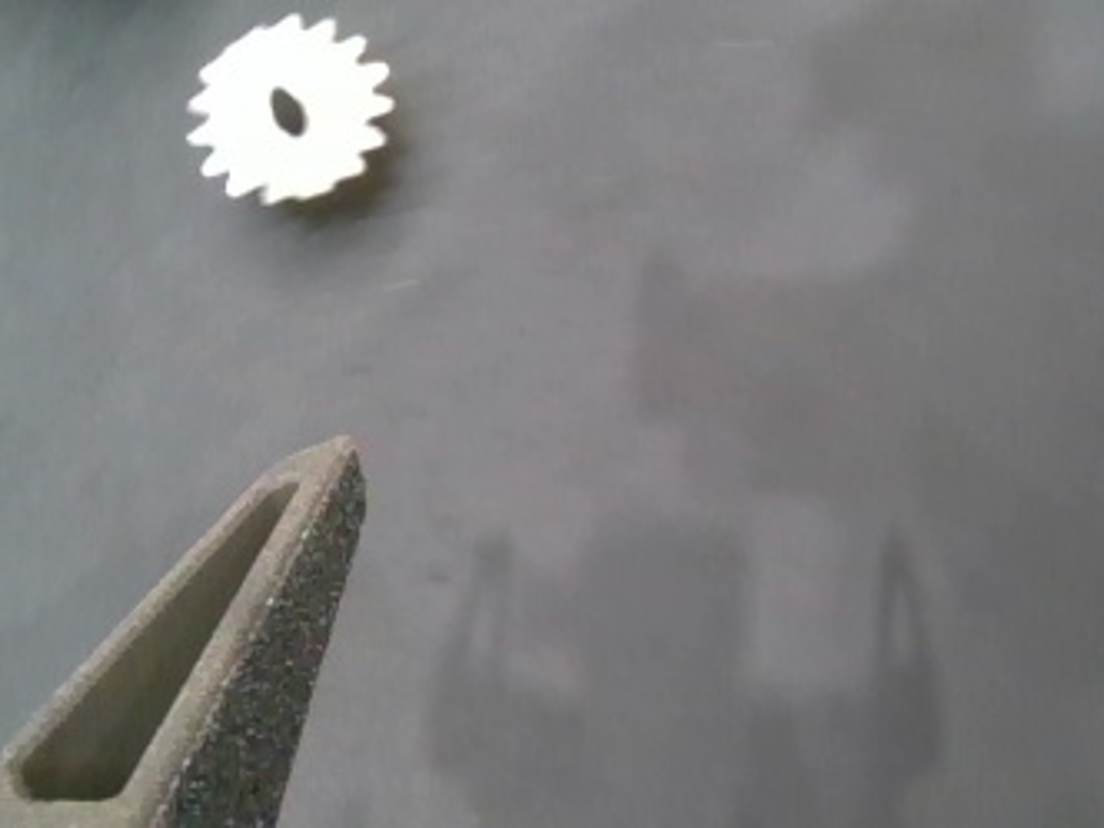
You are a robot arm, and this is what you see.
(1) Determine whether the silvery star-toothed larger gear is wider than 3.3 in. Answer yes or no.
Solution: No.
